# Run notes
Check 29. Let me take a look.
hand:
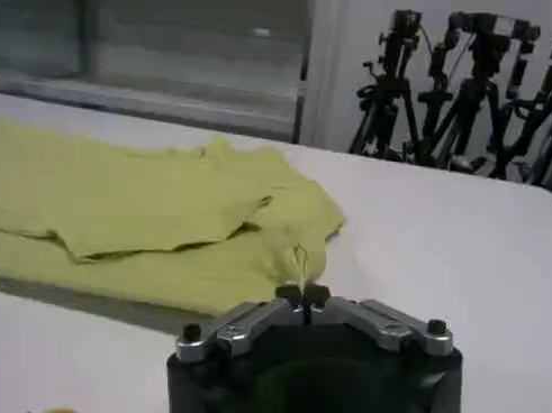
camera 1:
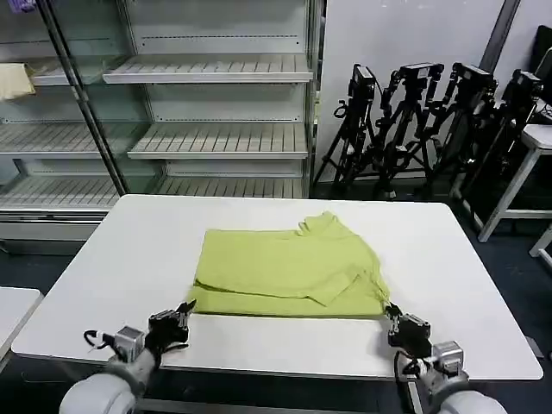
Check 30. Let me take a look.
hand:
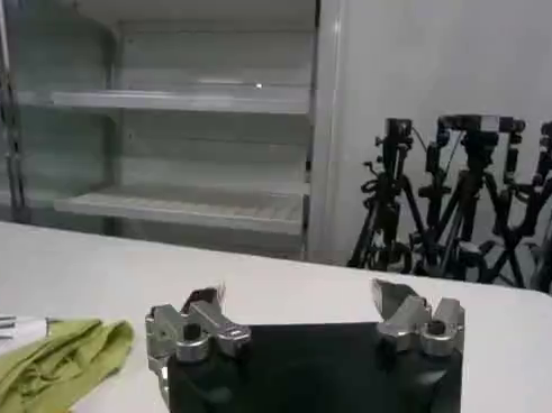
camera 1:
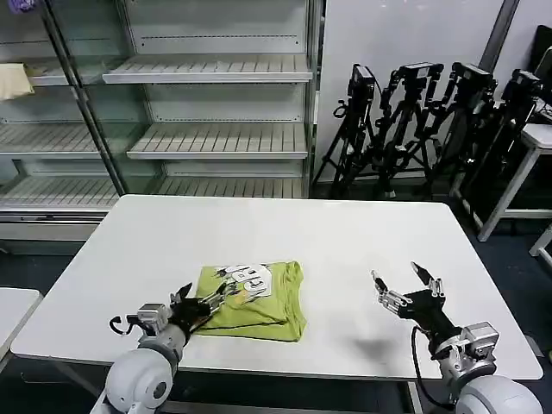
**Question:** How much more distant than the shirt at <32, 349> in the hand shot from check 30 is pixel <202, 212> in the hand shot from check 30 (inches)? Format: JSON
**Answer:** {"result_in": 34.0}

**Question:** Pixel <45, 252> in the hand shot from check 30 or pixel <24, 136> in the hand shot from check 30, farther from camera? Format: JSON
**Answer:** {"result": "pixel <24, 136> in the hand shot from check 30"}

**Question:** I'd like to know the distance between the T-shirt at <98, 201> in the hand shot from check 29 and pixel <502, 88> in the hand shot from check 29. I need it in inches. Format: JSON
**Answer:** {"result_in": 53.1}

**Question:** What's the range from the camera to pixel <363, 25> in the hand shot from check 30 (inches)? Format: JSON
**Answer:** {"result_in": 58.5}

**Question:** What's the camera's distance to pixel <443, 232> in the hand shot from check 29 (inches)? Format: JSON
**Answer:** {"result_in": 15.1}

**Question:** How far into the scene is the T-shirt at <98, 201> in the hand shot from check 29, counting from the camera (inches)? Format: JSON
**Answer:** {"result_in": 14.4}

